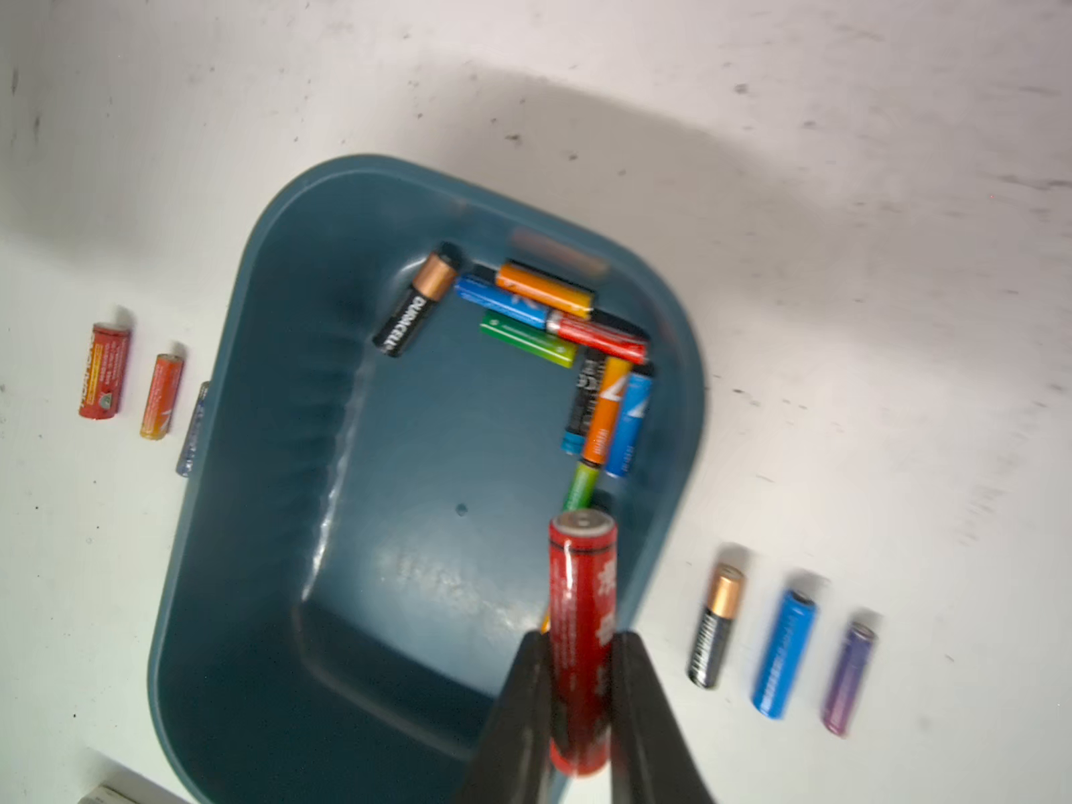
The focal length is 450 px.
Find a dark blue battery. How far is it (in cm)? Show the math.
Pixel: (798, 612)
Endpoints: (765, 714), (803, 595)
Size in pixels = √((803 - 765)² + (714 - 595)²) = 125 px
Actual size ≈ 5.2 cm
Distance from the camera = focal length · actual size / size in pixels = 450 · 5.2 / 125 = 18.7 cm
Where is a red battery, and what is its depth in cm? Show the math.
Pixel: (110, 339)
Endpoints: (97, 419), (112, 326)
Size in pixels = √((112 - 97)² + (419 - 326)²) = 94 px
Actual size ≈ 4.8 cm
Distance from the camera = focal length · actual size / size in pixels = 450 · 4.8 / 94 = 23.0 cm
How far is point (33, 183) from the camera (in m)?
0.235
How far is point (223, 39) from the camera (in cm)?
21.0
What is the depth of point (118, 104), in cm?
22.2
